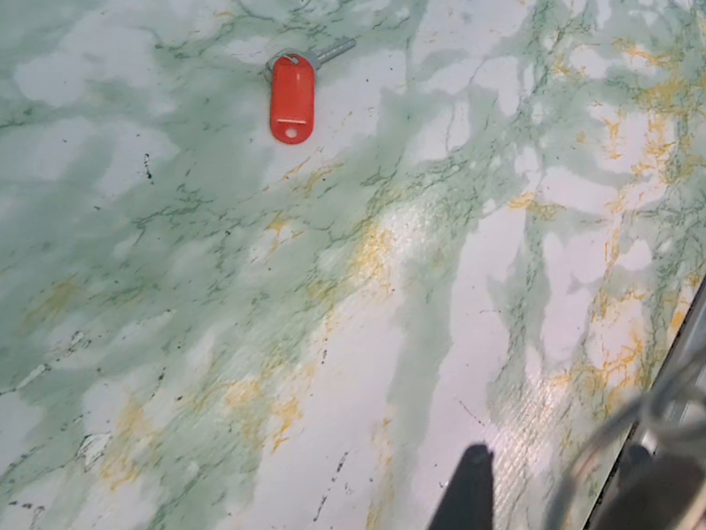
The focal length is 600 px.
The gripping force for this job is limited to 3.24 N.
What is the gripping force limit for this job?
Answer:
The gripping force limit is 3.24 N.
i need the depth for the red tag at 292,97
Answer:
34.0 cm
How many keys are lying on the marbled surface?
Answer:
There is one key on the surface.
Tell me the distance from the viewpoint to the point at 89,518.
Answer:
29.3 cm
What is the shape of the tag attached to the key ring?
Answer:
A rectangle with rounded ends
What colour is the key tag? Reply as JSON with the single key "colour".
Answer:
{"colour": "red"}
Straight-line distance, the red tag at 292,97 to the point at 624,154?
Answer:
23.1 cm
